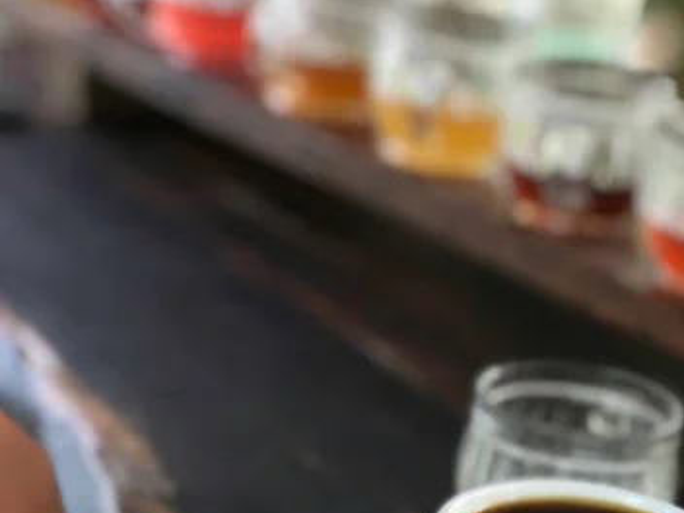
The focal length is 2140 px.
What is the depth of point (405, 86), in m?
0.752
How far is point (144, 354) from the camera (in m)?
0.771
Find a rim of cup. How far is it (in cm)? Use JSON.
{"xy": [597, 498], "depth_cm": 50.9}
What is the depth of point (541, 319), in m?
0.885
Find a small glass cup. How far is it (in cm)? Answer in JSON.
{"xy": [572, 428], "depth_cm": 66.0}
